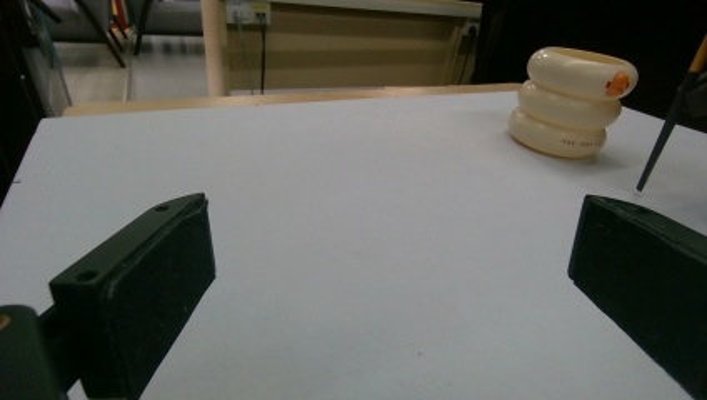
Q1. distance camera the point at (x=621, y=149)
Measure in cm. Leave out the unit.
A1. 43.1

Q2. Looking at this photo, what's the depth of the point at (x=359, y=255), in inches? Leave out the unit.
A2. 8.8

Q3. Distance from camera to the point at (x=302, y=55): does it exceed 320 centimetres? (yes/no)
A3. no

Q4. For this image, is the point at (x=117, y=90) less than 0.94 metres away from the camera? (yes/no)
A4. no

